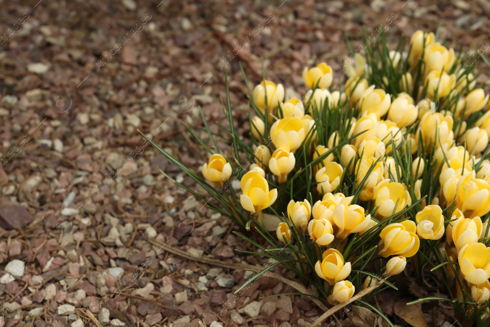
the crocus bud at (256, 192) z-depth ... 55.0cm
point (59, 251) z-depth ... 66.2cm
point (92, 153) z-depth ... 76.5cm
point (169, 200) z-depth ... 71.5cm
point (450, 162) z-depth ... 58.1cm
